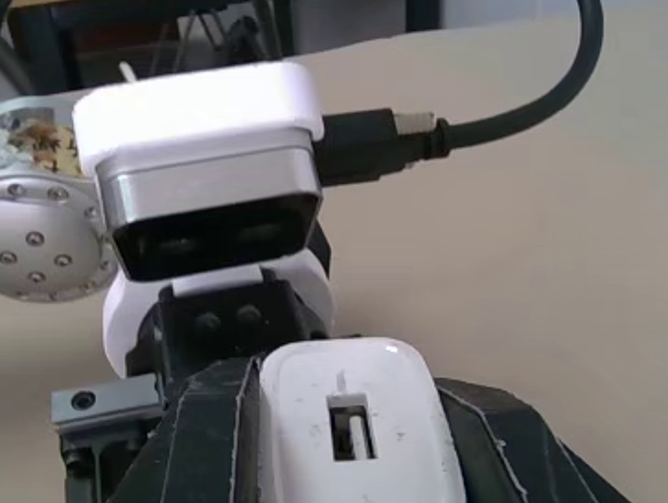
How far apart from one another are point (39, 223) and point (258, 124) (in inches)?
4.58

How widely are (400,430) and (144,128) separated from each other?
8.2 cm

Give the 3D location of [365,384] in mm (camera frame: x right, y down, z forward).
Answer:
(4, 16, 87)

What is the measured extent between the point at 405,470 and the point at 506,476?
0.012 meters

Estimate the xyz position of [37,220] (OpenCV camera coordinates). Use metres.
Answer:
(-0.093, -0.010, 0.225)

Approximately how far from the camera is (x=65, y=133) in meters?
0.247

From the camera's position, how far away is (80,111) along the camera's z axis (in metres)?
0.137

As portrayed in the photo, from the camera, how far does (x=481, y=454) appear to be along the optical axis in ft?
0.241

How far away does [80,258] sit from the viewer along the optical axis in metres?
0.236

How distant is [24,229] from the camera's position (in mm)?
225

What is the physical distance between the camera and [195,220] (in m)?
0.143

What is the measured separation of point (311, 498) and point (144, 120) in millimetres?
87

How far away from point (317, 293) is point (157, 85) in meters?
0.088

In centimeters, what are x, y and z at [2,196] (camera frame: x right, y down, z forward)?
(-10.4, -1.7, 22.4)

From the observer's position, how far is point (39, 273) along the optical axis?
23.6 cm

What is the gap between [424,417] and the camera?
82 millimetres

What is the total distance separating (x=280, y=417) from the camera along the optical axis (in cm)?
8.3
